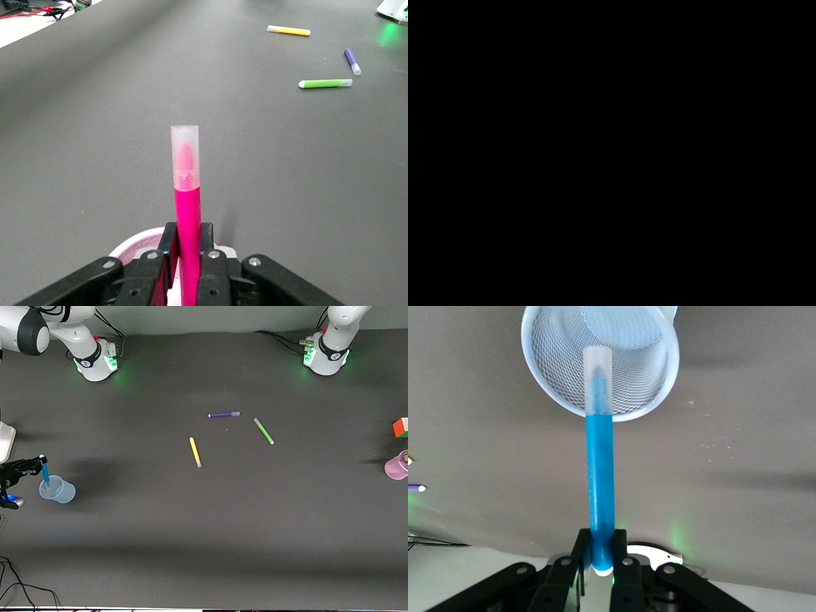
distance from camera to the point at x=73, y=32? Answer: 23.1 inches
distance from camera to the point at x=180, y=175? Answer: 5.4 inches
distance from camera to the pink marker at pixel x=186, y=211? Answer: 5.5 inches
